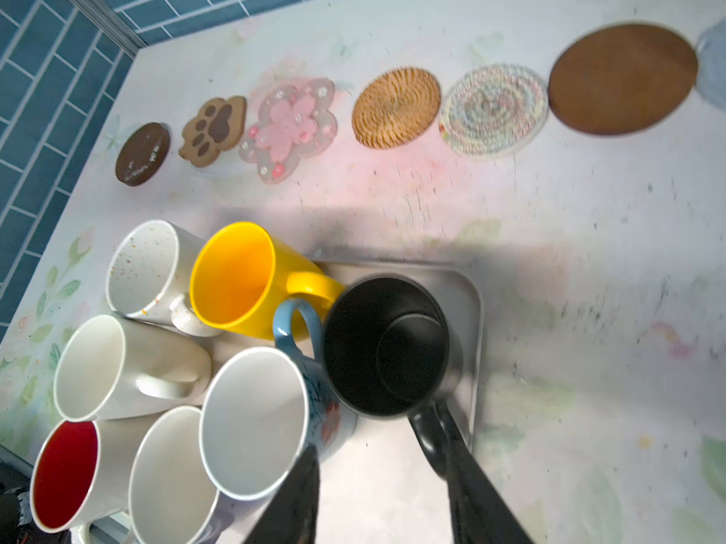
What's the range from the camera to pixel column 659, row 165?
Answer:
~24.4 centimeters
Next: pixel column 225, row 348 or pixel column 632, row 310, which is closer to the camera?
Answer:
Pixel column 632, row 310
In this image, which is closer: pixel column 605, row 367 or pixel column 134, row 306?
Answer:
Pixel column 605, row 367
From the camera's viewpoint, is pixel column 719, row 130 closer in than pixel column 162, row 130?
Answer:
Yes
So how far is pixel column 632, row 310 from pixel column 659, row 165?
Answer:
~12.0 centimeters
Distance, pixel column 719, row 130 to pixel column 162, row 130?
Answer:
~70.4 centimeters
